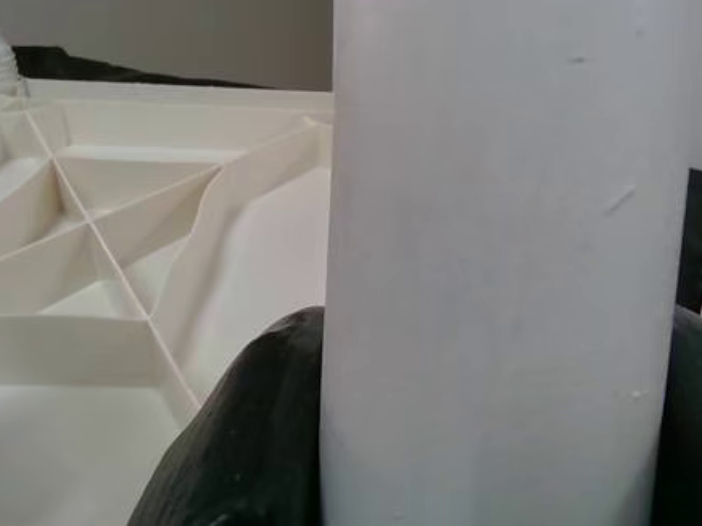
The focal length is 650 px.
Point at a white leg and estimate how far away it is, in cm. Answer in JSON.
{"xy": [509, 164], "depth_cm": 5.6}
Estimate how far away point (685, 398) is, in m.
0.064
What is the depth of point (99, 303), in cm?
26.4
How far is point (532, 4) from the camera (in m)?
0.055
